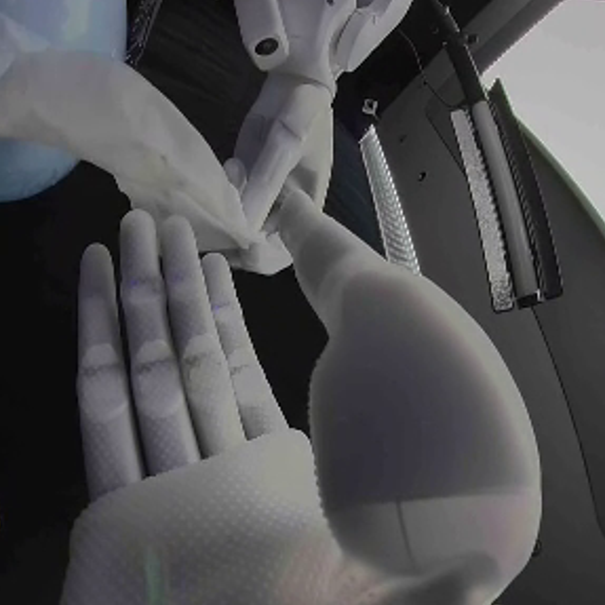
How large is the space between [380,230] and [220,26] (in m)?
1.834

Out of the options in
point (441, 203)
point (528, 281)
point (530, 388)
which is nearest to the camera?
point (528, 281)

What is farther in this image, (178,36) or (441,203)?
(441,203)

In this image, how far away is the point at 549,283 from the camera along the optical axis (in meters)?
0.373

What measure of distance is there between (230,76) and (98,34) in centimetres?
168.6

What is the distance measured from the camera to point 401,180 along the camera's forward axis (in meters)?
2.235

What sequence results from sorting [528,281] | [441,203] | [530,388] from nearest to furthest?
1. [528,281]
2. [530,388]
3. [441,203]

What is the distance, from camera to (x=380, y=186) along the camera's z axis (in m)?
2.452

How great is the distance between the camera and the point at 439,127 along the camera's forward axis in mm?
1957

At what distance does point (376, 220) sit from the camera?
238.1 cm

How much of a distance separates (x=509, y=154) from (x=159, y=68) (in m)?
1.477

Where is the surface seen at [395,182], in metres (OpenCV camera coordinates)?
(0.808, -0.841, 2.299)

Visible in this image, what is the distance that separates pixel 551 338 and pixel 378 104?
8.132ft

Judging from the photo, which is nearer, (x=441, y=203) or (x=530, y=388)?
(x=530, y=388)

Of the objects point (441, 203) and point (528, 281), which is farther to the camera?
point (441, 203)

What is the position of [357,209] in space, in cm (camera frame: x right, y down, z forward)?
(44.0, -59.7, 219.0)

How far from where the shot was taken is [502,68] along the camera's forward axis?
1.469m

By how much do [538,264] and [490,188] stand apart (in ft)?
0.501

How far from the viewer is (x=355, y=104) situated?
270.8 centimetres

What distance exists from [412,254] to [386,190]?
647 mm

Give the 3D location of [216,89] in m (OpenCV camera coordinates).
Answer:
(-0.474, -0.937, 1.342)

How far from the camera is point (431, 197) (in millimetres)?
1925

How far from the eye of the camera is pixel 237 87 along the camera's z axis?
1477 mm
